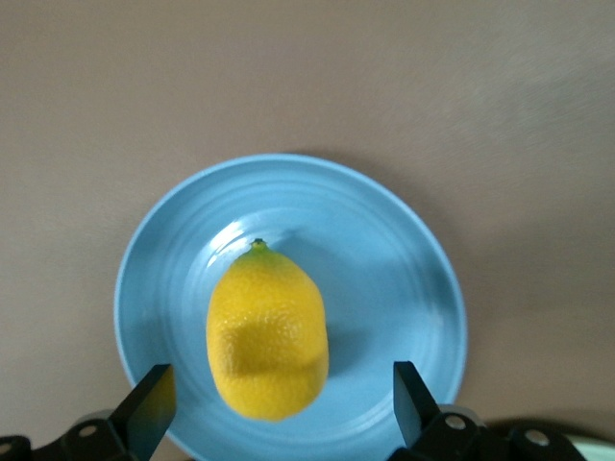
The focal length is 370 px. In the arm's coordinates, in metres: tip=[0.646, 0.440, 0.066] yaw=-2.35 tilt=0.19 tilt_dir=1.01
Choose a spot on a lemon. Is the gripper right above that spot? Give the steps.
Lemon: at (267, 348)
Spot straight below the gripper: (286, 365)
Offset right in the picture ≈ -0.008 m
Offset up in the picture ≈ 0.009 m
Picture right, in the arm's axes = (cos(yaw), sin(yaw)) = (cos(-2.35), sin(-2.35)) = (-0.703, -0.711)
Picture up, in the arm's axes = (-sin(yaw), cos(yaw)) = (0.711, -0.703)
Move = offset right · picture right + offset up · picture up = -0.008 · (-0.703, -0.711) + 0.009 · (0.711, -0.703) = (0.012, -0.001) m
Target = tip + move = (0.646, 0.440) + (0.012, -0.001) = (0.658, 0.439) m
Length of the move = √(0.012² + (-0.001)²) = 0.012 m
Lined up (within 0.02 m)? 0.012 < 0.02, so yes
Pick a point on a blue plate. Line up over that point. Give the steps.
Blue plate: at (381, 271)
Spot straight below the gripper: (286, 365)
Offset right in the picture ≈ 0.041 m
Offset up in the picture ≈ 0.031 m
Picture right, in the arm's axes = (cos(yaw), sin(yaw)) = (cos(-2.35), sin(-2.35)) = (-0.703, -0.711)
Picture up, in the arm's axes = (-sin(yaw), cos(yaw)) = (0.711, -0.703)
Move = offset right · picture right + offset up · picture up = 0.041 · (-0.703, -0.711) + 0.031 · (0.711, -0.703) = (-0.007, -0.051) m
Target = tip + move = (0.646, 0.440) + (-0.007, -0.051) = (0.639, 0.389) m
Length of the move = √((-0.007)² + (-0.051)²) = 0.051 m
Already lined up (within 0.02 m)? 0.051 ≥ 0.02, so no
